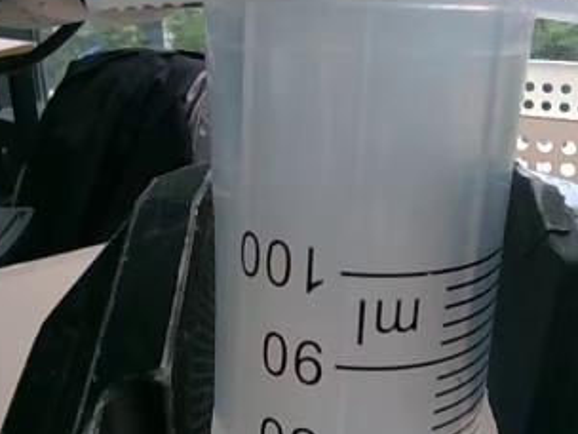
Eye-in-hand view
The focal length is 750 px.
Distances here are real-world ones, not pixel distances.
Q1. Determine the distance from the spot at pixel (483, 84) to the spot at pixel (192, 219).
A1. It comes to 3.2 centimetres.

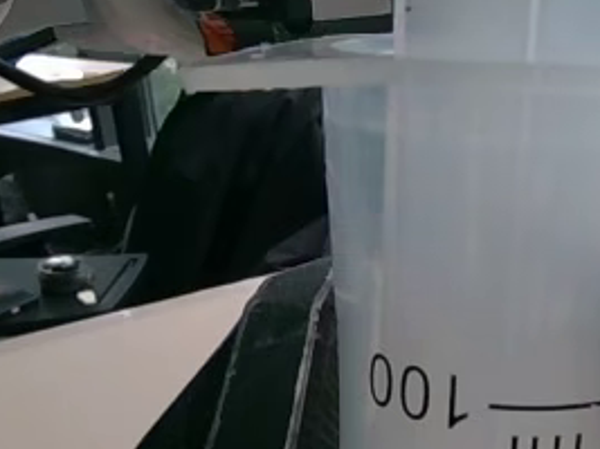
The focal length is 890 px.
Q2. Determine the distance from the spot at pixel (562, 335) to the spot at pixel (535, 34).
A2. It comes to 2.5 centimetres.

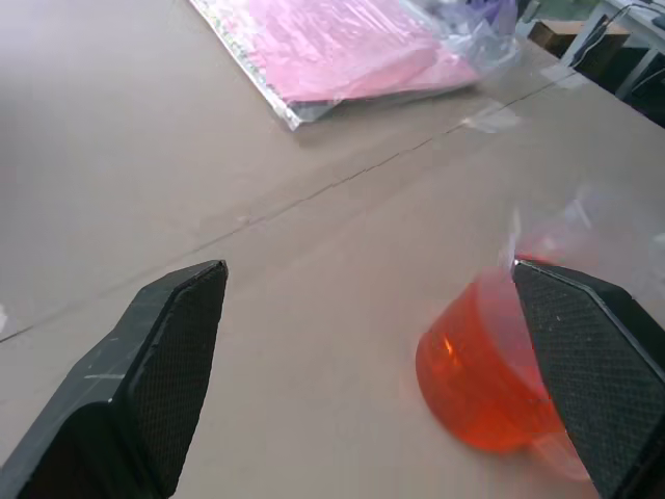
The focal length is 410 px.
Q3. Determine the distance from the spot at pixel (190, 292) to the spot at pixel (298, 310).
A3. It comes to 18.2 centimetres.

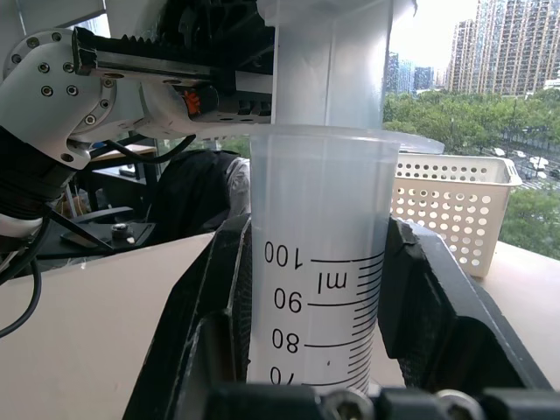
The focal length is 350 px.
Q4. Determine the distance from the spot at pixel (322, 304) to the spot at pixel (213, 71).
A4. It comes to 8.7 centimetres.

